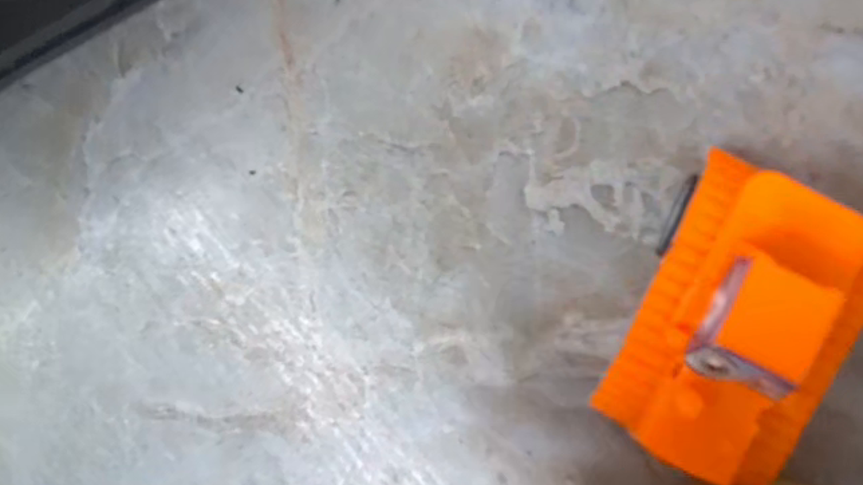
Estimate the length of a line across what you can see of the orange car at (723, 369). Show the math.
Physical span ≈ 4.0 cm
Edges: (677, 469), (810, 188)
Apparent span = √((810 − 677)² + (469 − 188)²) = 311 px
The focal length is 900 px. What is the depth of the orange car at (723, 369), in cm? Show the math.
Distance = focal length × physical span / apparent span = 900 × 4.0 / 311 = 11.6 cm
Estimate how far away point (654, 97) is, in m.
0.143
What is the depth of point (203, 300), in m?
0.160
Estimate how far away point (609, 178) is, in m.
0.146
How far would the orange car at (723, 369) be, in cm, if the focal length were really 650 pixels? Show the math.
Distance = focal length × physical span / apparent span = 650 × 4.0 / 311 = 8.4 cm
